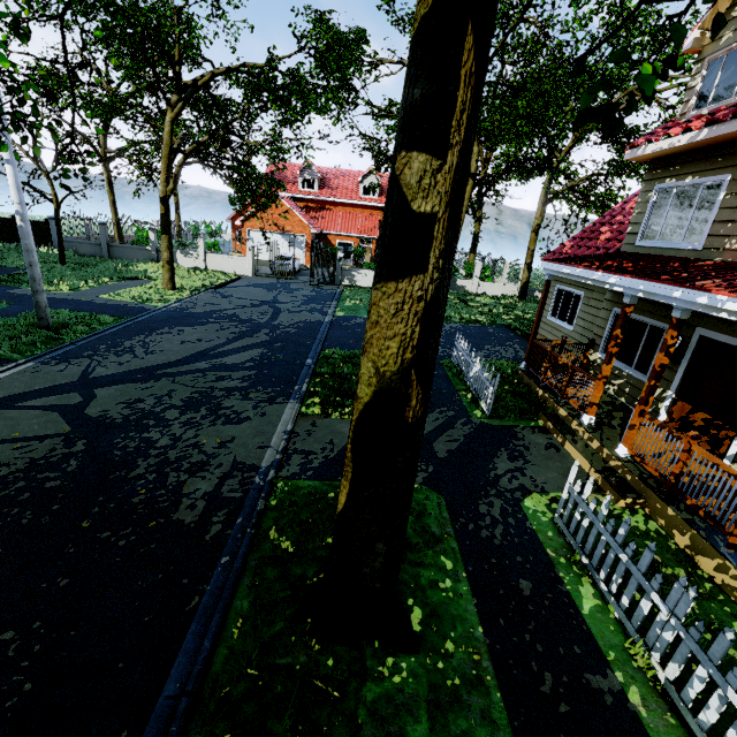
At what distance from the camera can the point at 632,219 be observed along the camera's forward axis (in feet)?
31.5

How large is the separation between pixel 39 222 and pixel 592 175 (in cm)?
3653

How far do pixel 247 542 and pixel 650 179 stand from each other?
11.9m

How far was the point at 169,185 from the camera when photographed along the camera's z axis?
17031mm

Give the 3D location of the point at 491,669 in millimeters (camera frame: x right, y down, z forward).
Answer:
(1209, 2969, 3633)

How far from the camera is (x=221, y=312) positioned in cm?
1583

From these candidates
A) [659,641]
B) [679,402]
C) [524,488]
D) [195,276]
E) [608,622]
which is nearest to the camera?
[659,641]

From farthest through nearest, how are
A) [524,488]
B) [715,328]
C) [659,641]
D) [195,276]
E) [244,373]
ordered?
[195,276] > [244,373] > [715,328] > [524,488] > [659,641]

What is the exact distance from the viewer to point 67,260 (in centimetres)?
2203

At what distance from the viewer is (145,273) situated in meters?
21.4

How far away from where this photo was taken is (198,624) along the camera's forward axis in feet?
12.7

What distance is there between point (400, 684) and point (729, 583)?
4.38m

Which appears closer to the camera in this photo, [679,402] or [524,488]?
[524,488]

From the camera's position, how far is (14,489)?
17.4 feet

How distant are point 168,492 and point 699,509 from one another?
7763mm

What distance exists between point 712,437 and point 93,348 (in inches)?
593

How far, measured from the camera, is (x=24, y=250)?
34.4ft

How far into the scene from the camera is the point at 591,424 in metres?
7.85

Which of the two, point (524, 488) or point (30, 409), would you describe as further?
point (30, 409)

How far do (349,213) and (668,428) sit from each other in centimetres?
3606

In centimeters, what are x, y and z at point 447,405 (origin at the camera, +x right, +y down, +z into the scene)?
(196, 93, 915)

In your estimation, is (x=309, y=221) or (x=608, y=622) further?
(x=309, y=221)

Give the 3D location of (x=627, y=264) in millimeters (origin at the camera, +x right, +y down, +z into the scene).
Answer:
(5508, -2221, 7852)
